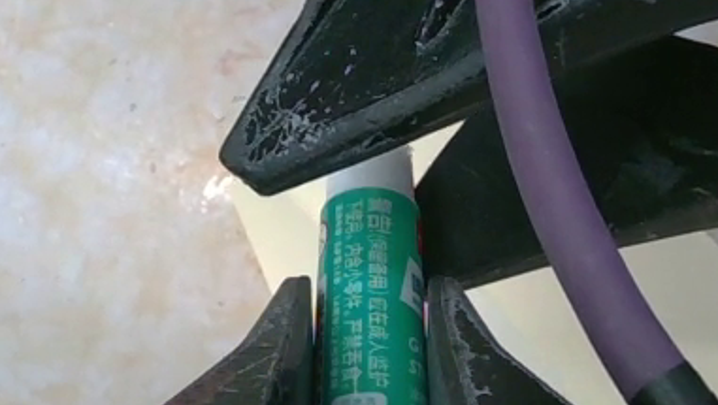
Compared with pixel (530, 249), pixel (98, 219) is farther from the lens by 20 centimeters.
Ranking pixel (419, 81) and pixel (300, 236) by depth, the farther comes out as pixel (300, 236).
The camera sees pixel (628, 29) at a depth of 10 centimeters.
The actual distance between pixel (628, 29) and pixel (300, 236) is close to 25 centimeters.
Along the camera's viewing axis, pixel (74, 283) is 35 centimeters out.
